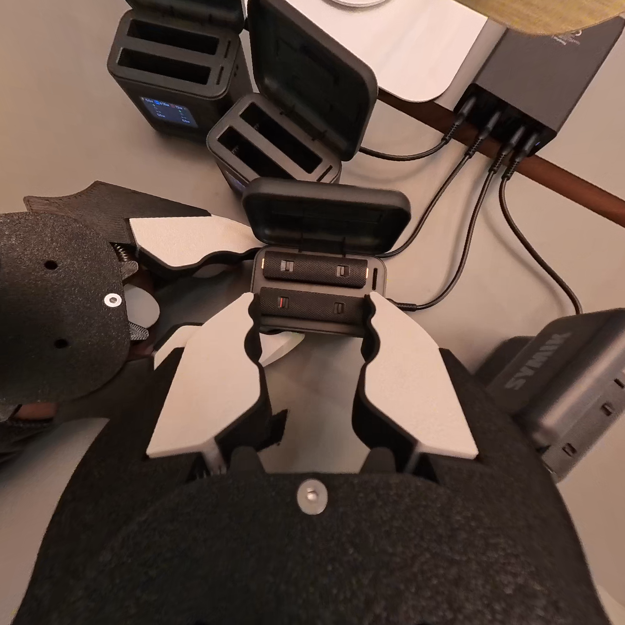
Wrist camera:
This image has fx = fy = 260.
- How far does the camera sit from point (317, 157)?
- About 15.5 centimetres.
- What is the direct line distance between point (604, 77) and point (196, 215)?
- About 33.0 centimetres.
- So is point (196, 215) further from the camera than 7.9 centimetres, would you say? Answer yes or no.
- Yes.
- Looking at this photo, what's the depth of point (124, 245)?
- About 12.0 centimetres.
- Which object, point (604, 77) or point (232, 137), has more distance to the camera?
- Point (604, 77).
- point (528, 172) further than 9 centimetres from cam
Answer yes or no.
- Yes.
- how far away is point (168, 47) from the camera in this shot
- About 15.8 centimetres.
- What's the straight distance from point (317, 157) over to point (168, 47)?
- About 11.2 centimetres.
